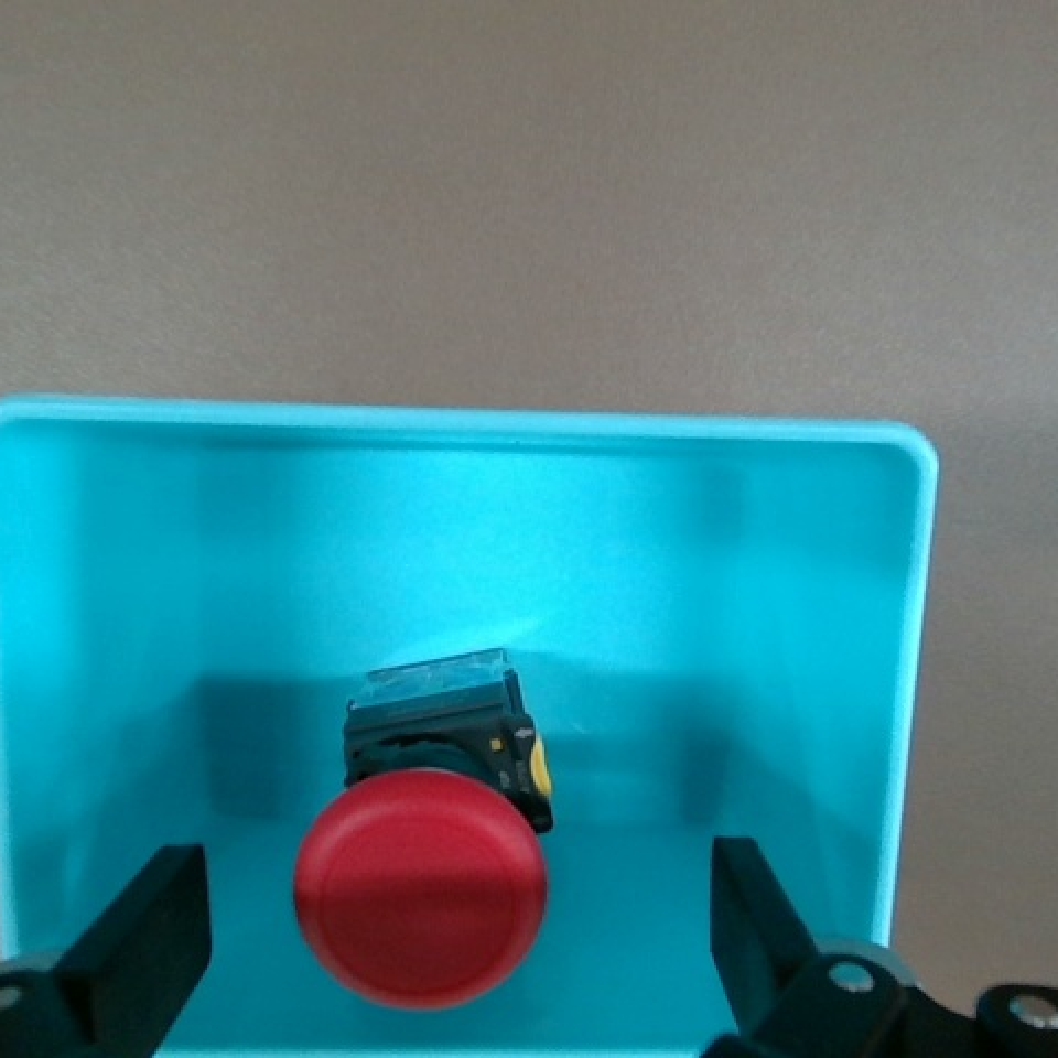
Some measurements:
The 3D distance between the light-blue bin @ (695, 585) and the red button @ (419, 869) comes to 10cm.
The red button measures 4cm across.
Looking through the camera, the light-blue bin is about 20cm away.
